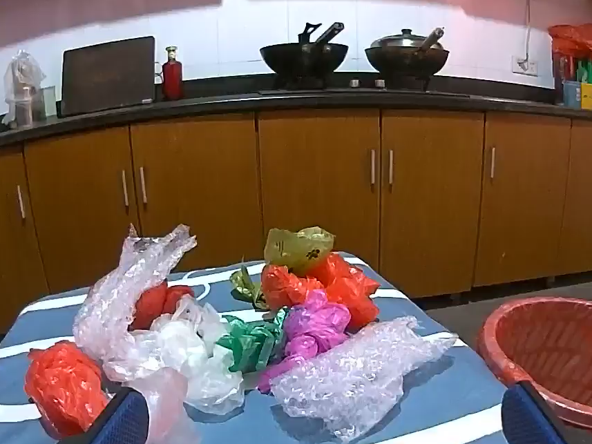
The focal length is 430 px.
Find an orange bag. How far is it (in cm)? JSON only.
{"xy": [282, 289], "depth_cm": 48.3}
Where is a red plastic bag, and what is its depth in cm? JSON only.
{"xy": [63, 377], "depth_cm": 29.7}
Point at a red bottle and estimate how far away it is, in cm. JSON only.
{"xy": [171, 71], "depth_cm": 147.1}
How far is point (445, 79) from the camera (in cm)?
177.0
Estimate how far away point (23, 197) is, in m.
1.09
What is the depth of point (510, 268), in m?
1.54
